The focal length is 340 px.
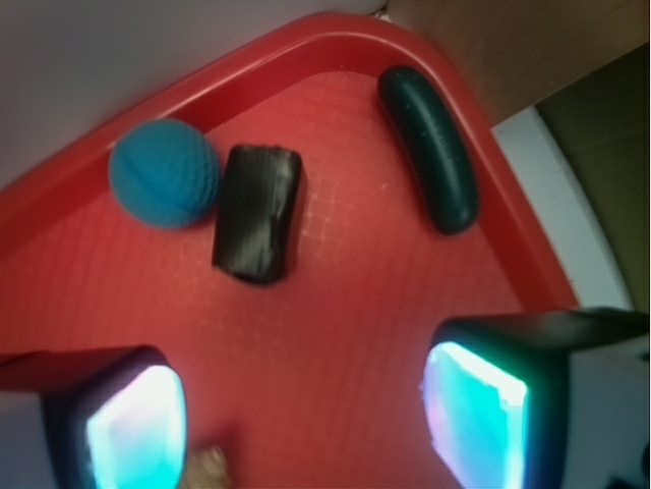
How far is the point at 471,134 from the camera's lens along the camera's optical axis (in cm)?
13.6

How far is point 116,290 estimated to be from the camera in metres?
0.143

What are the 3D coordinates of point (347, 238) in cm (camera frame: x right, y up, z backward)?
(1.7, 0.5, -14.8)

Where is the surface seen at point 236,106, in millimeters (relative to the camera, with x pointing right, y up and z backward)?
(-31, 61, -143)

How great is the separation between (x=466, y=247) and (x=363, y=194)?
0.052 m

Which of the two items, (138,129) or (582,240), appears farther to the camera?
(582,240)

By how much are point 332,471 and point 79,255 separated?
0.148 meters

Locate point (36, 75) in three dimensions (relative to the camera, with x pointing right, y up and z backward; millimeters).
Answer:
(-83, 53, -93)

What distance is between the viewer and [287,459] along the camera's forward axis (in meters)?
0.146

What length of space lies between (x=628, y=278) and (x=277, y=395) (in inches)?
7.29

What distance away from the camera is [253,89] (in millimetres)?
140

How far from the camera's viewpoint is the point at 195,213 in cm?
12.1

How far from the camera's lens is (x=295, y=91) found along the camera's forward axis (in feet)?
0.487

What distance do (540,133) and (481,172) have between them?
0.170ft

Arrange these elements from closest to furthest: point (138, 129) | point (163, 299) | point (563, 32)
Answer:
point (563, 32)
point (138, 129)
point (163, 299)

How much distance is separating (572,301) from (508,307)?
0.026 metres

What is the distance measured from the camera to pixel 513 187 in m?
0.136

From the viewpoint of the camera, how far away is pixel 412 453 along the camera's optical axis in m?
0.149

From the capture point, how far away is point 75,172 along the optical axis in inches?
5.11

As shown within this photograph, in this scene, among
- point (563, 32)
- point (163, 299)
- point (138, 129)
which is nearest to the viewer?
point (563, 32)

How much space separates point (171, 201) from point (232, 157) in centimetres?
2.8

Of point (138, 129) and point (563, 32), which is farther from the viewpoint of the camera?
point (138, 129)
